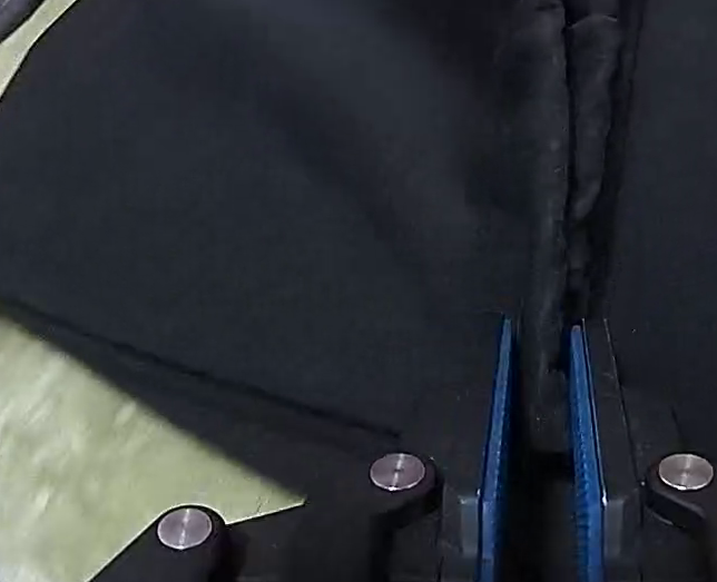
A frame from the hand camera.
What depth does the camera see point (663, 304) at?
The depth is 5.0in.
How far is point (436, 117) from where the picture was taken?
Estimated at 6.5in.
Distance of point (320, 293) relative to point (275, 27)?
I'd say 4.0in.
Give the depth of point (304, 20) relative to the camera.
8.3in, roughly.
